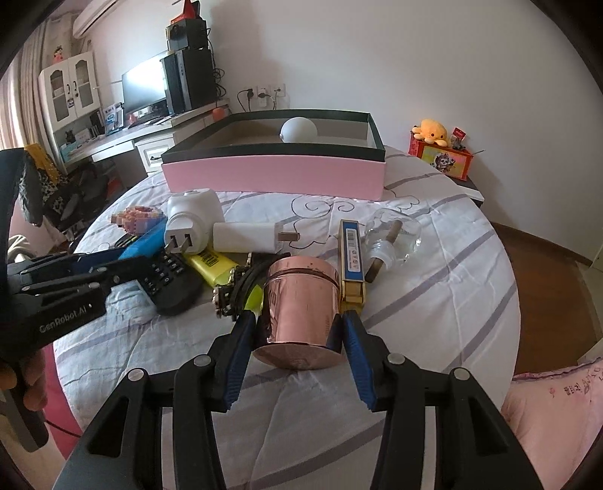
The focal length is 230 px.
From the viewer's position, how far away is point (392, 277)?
16.1 cm

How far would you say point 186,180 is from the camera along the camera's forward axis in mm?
267

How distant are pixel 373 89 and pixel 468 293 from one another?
49.25 inches

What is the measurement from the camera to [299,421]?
97 mm

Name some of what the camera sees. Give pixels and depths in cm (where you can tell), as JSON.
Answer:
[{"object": "white charger", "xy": [249, 236], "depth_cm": 16.4}, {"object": "glass stopper bottle", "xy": [392, 241]}, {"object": "copper-coloured tin", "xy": [302, 302], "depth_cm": 10.8}, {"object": "toy box", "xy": [441, 155], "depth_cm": 90.8}, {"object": "narrow blue-and-gold box", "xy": [351, 253], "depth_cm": 15.9}, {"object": "monitor", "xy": [143, 91], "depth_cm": 99.4}]

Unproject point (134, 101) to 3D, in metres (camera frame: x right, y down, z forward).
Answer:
(-1.143, -1.102, 1.052)

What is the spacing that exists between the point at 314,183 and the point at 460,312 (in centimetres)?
18.8

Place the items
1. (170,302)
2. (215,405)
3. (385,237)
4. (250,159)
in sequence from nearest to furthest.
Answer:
(215,405) < (170,302) < (385,237) < (250,159)

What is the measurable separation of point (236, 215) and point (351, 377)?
7.21 inches

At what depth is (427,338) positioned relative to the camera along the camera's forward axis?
0.12m

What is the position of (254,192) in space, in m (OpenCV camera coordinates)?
(-0.049, -0.077, 0.262)

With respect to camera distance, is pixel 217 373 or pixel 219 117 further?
pixel 219 117

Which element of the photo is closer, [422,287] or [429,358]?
[429,358]

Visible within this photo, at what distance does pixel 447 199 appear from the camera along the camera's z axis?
0.773ft

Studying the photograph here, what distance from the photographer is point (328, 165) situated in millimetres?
222

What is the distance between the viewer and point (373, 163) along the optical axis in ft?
0.68

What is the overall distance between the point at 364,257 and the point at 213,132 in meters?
0.35

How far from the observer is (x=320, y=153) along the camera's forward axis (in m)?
0.21
